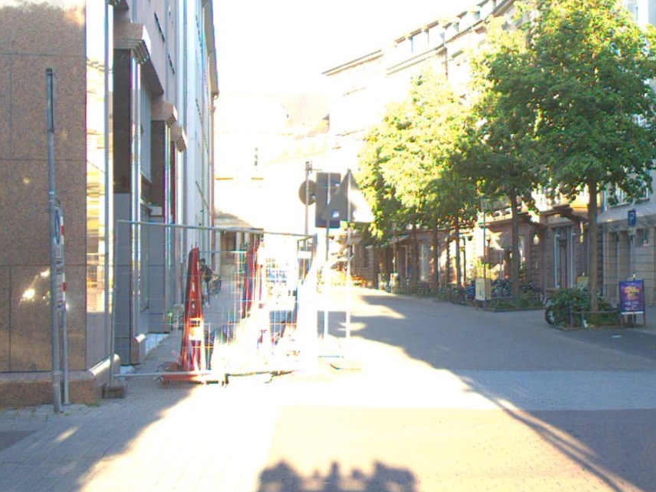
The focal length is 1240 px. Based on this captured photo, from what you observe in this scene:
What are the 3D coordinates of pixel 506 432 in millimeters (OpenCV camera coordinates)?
(1730, 1724, 11989)

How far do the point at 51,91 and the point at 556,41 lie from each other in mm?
22901

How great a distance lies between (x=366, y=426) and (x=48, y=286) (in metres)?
4.35

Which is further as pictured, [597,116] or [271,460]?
[597,116]

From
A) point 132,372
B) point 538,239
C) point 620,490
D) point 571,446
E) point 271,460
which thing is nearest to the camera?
point 620,490

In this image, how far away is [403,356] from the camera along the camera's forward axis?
2285cm

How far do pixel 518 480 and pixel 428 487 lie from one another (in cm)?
75

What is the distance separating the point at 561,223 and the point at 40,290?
164ft

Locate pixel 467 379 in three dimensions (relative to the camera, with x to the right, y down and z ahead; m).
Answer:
(2.06, 1.88, 18.21)

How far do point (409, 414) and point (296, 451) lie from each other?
284cm

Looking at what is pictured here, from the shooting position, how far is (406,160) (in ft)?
208

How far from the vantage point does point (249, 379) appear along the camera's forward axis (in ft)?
56.2

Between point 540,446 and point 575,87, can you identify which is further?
point 575,87

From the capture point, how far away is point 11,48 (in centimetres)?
1451

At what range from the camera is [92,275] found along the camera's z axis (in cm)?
1470

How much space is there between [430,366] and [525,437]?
8.97 metres

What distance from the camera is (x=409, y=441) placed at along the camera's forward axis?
11511mm

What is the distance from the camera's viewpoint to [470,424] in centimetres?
1251

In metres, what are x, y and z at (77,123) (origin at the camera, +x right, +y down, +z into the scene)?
(-2.90, -1.36, 14.61)

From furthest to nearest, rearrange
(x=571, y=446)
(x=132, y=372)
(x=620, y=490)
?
1. (x=132, y=372)
2. (x=571, y=446)
3. (x=620, y=490)

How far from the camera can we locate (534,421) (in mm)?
12777

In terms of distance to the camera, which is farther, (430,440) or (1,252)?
(1,252)

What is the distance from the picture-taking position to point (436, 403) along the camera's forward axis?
14.6 meters
